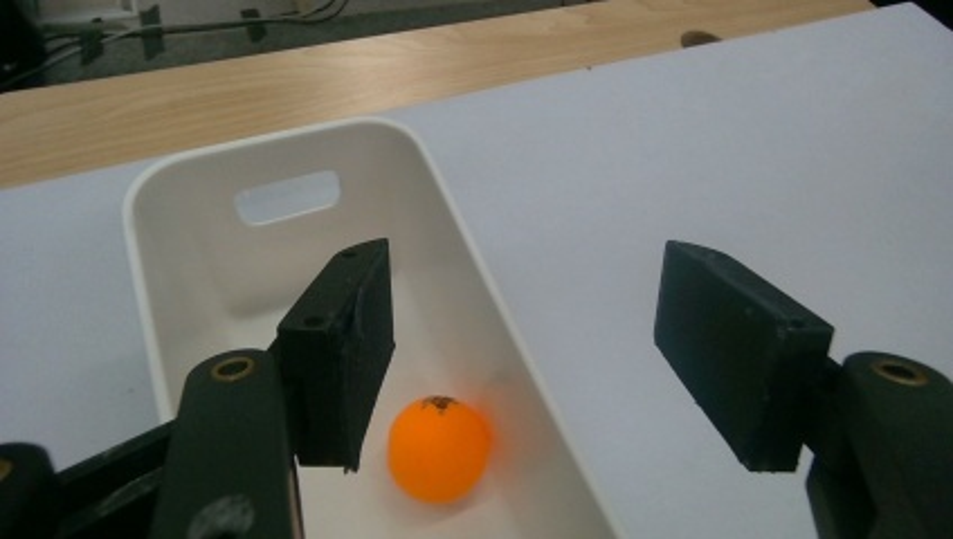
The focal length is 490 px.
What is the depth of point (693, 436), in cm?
23.8
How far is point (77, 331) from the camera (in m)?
0.229
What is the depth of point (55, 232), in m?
0.252
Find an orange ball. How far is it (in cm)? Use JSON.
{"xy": [439, 443], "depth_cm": 19.5}
